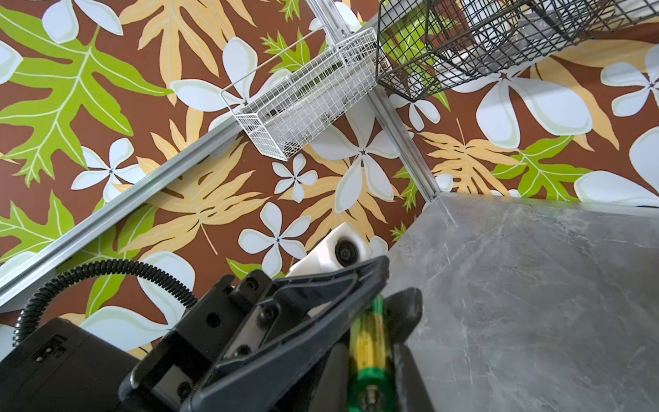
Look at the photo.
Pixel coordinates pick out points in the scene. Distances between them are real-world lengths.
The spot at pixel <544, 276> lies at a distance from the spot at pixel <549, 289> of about 2.2 centimeters.
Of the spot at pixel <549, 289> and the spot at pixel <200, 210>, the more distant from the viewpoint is the spot at pixel <200, 210>.
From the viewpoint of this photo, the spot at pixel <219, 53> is 59.5 centimeters away.
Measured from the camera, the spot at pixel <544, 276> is 40.1 centimeters away.
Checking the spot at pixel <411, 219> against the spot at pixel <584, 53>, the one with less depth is the spot at pixel <584, 53>.
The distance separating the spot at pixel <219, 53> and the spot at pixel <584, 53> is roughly 58.9 centimeters.
